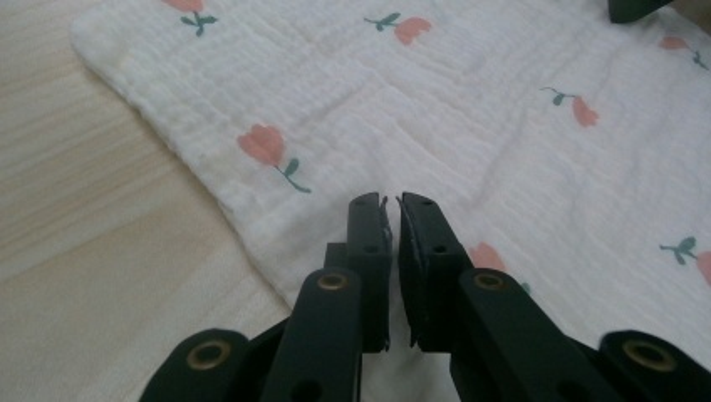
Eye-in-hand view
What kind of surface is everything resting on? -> It looks like a light-coloured surface with a wood grain.
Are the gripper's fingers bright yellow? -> No, the gripper's fingers are black.
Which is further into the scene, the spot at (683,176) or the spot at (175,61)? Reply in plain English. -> Looks like the spot at (683,176).
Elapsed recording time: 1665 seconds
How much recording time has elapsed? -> 1665 seconds
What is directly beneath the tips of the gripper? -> A white cloth with a floral print.
